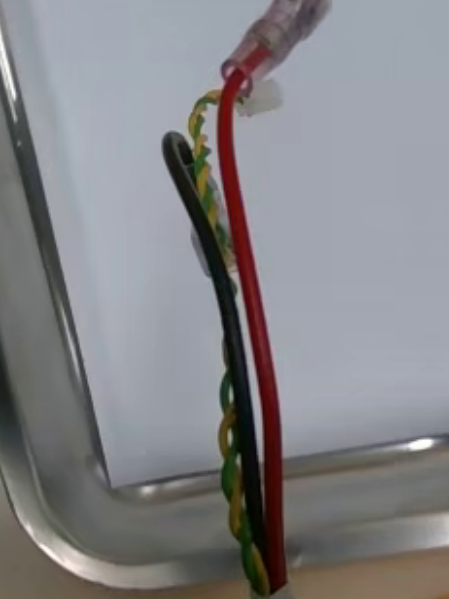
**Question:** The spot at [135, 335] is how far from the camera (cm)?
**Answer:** 24.8 cm or so.

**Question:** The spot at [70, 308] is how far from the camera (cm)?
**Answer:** 24.8 cm or so.

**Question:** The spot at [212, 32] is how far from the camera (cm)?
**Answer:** 22.6 cm or so.

